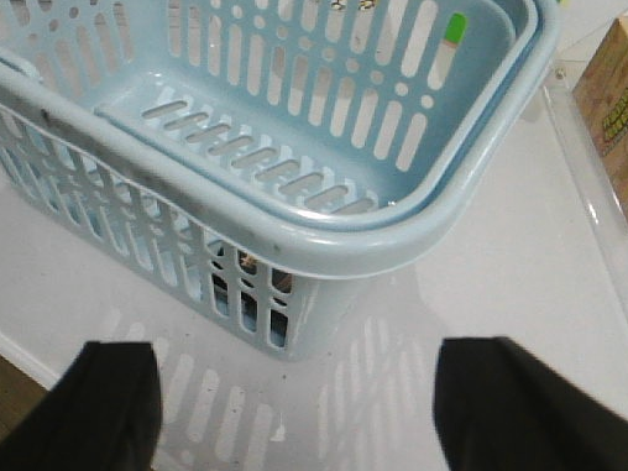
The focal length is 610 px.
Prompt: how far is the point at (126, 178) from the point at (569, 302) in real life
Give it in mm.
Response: approximately 329 mm

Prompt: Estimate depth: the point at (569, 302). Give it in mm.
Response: approximately 438 mm

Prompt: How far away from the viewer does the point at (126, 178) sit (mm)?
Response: approximately 237 mm

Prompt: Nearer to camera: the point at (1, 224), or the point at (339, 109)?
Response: the point at (1, 224)

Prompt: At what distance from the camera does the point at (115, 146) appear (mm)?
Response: approximately 228 mm

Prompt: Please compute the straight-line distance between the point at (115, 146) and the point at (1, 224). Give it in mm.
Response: approximately 237 mm

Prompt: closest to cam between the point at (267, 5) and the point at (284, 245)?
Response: the point at (284, 245)

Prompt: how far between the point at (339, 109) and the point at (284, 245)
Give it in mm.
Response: approximately 288 mm

